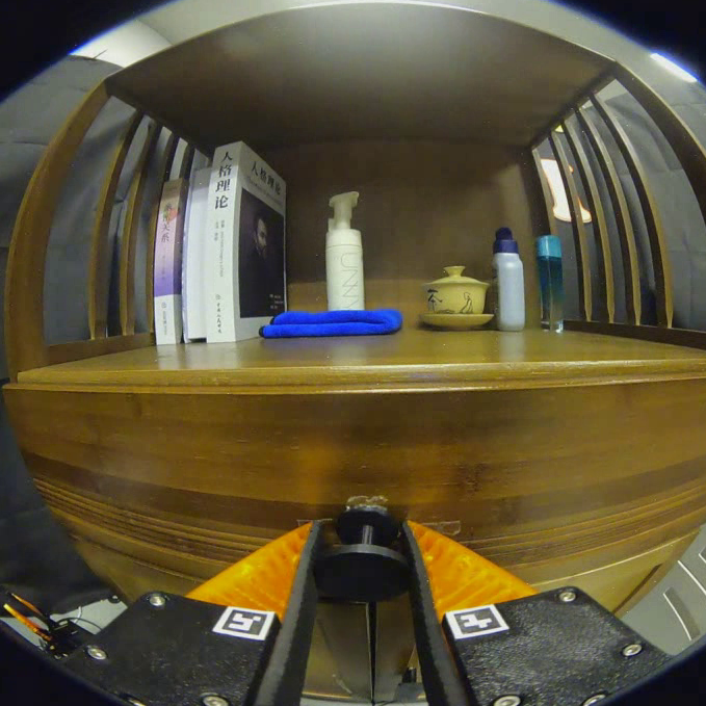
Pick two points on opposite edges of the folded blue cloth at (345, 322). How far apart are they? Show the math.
Actual span ≈ 14.6 cm
Edge pixels: (263, 325), (402, 321)
Span in pixels = √((402 - 263)² + (325 - 321)²) = 139 px
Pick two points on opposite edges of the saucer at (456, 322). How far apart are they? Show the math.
Actual span ≈ 7.4 cm
Edge pixels: (422, 321), (488, 321)
Span in pixels = 488 - 422 = 66 px
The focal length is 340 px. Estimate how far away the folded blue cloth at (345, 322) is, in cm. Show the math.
Depth = focal length × actual span / span in pixels = 340 × 14.6 / 139 = 35.7 cm
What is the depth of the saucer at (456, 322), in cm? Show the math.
Depth = focal length × actual span / span in pixels = 340 × 7.4 / 66 = 38.1 cm
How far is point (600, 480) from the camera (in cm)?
14.3
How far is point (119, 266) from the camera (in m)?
0.284
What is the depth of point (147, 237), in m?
0.316
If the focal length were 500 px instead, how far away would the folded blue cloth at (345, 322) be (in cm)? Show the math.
Depth = focal length × actual span / span in pixels = 500 × 14.6 / 139 = 52.5 cm
